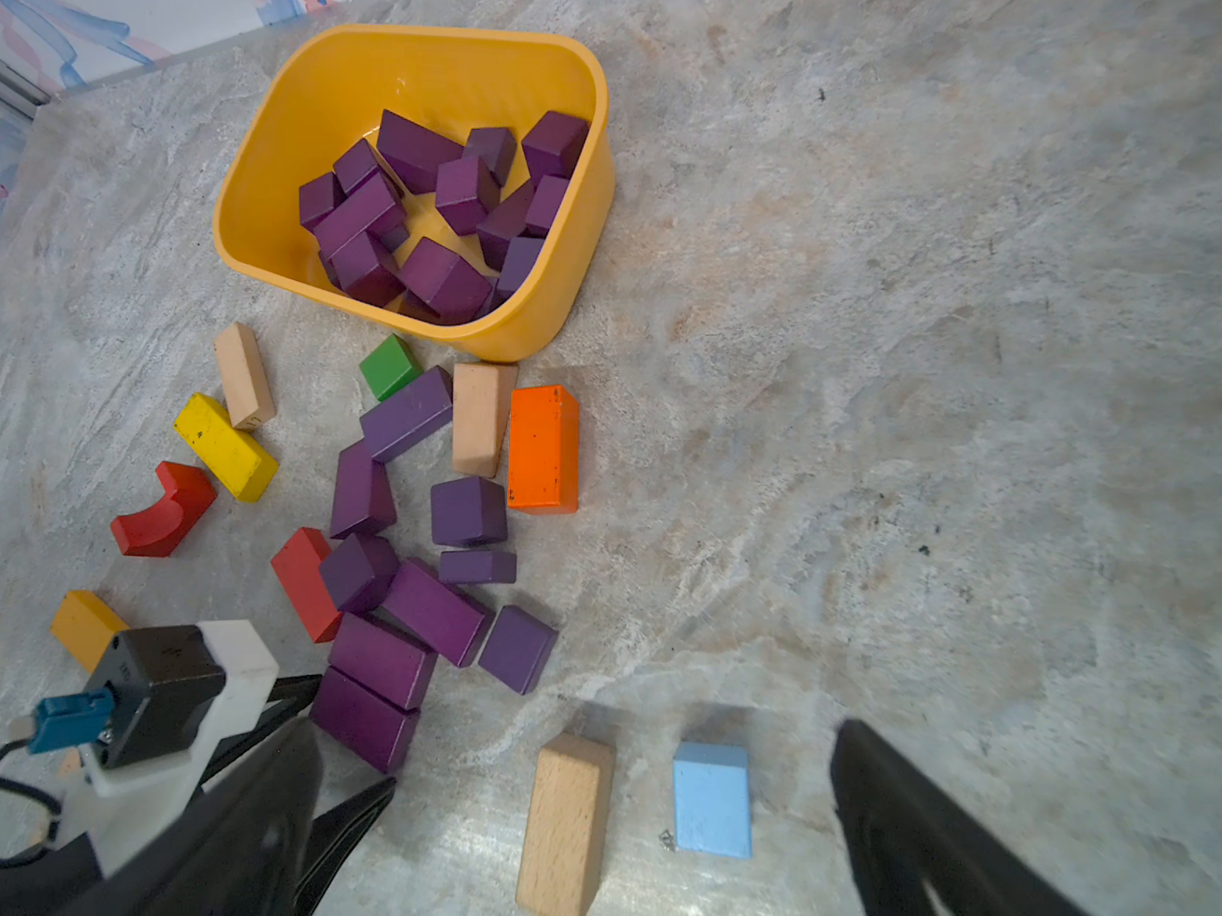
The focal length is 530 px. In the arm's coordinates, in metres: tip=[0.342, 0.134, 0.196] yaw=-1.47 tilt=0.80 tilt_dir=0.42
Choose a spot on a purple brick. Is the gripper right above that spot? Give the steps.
Purple brick: pixel (442, 616)
Going straight down, the gripper lands at: (700, 664)
Error right in the image ≈ -0.140 m
Error up in the image ≈ 0.020 m
Image right, in the arm's axes = (cos(yaw), sin(yaw)) = (cos(-1.47), sin(-1.47)) = (0.101, -0.995)
Image up, in the arm's axes = (-sin(yaw), cos(yaw)) = (0.995, 0.101)
Move = error right * image right + error up * image up = -0.140 * (0.101, -0.995) + 0.020 * (0.995, 0.101) = (0.006, 0.141) m
New position = tip + move = (0.342, 0.134) + (0.006, 0.141) = (0.348, 0.275) m
Distance to move = sqrt(0.006^2 + 0.141^2) = 0.141 m
Lined up (within 0.02 m)? 0.141 >= 0.02, so no
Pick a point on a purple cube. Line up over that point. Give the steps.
Purple cube: pixel (519, 645)
Going straight down, the gripper lands at: (700, 664)
Error right in the image ≈ -0.091 m
Error up in the image ≈ 0.007 m
Image right, in the arm's axes = (cos(yaw), sin(yaw)) = (cos(-1.47), sin(-1.47)) = (0.101, -0.995)
Image up, in the arm's axes = (-sin(yaw), cos(yaw)) = (0.995, 0.101)
Move = error right * image right + error up * image up = -0.091 * (0.101, -0.995) + 0.007 * (0.995, 0.101) = (-0.002, 0.091) m
New position = tip + move = (0.342, 0.134) + (-0.002, 0.091) = (0.340, 0.225) m
Distance to move = sqrt((-0.002)^2 + 0.091^2) = 0.091 m
Lined up to begin with (within 0.02 m)? 0.091 >= 0.02, so no
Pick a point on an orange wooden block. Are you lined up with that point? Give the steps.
Orange wooden block: pixel (545, 408)
Going straight down, the gripper lands at: (700, 664)
Error right in the image ≈ -0.071 m
Error up in the image ≈ 0.120 m
Image right, in the arm's axes = (cos(yaw), sin(yaw)) = (cos(-1.47), sin(-1.47)) = (0.101, -0.995)
Image up, in the arm's axes = (-sin(yaw), cos(yaw)) = (0.995, 0.101)
Move = error right * image right + error up * image up = -0.071 * (0.101, -0.995) + 0.120 * (0.995, 0.101) = (0.112, 0.083) m
New position = tip + move = (0.342, 0.134) + (0.112, 0.083) = (0.454, 0.217) m
Distance to move = sqrt(0.112^2 + 0.083^2) = 0.139 m
Lined up (within 0.02 m)? 0.139 >= 0.02, so no
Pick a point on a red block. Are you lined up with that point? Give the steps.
Red block: pixel (151, 532)
Going straight down, the gripper lands at: (700, 664)
Error right in the image ≈ -0.380 m
Error up in the image ≈ 0.072 m
Image right, in the arm's axes = (cos(yaw), sin(yaw)) = (cos(-1.47), sin(-1.47)) = (0.101, -0.995)
Image up, in the arm's axes = (-sin(yaw), cos(yaw)) = (0.995, 0.101)
Move = error right * image right + error up * image up = -0.380 * (0.101, -0.995) + 0.072 * (0.995, 0.101) = (0.033, 0.385) m
New position = tip + move = (0.342, 0.134) + (0.033, 0.385) = (0.375, 0.519) m
Distance to move = sqrt(0.033^2 + 0.385^2) = 0.386 m
Lined up (within 0.02 m)? 0.386 >= 0.02, so no
